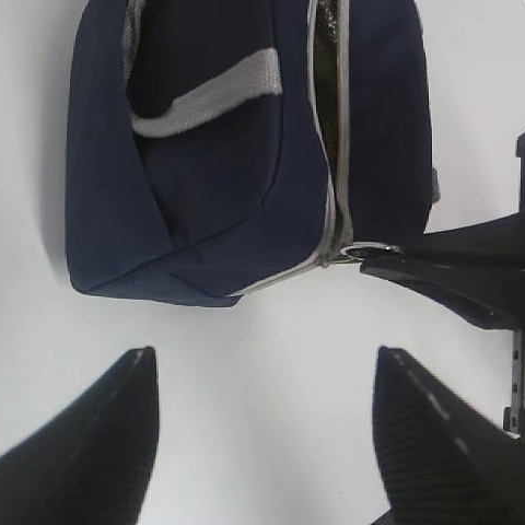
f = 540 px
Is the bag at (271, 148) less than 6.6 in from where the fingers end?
yes
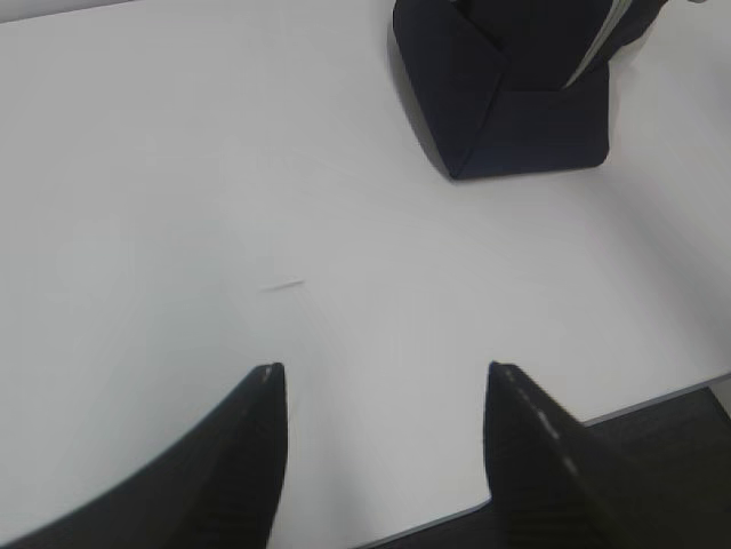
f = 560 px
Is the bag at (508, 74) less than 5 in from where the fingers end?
no
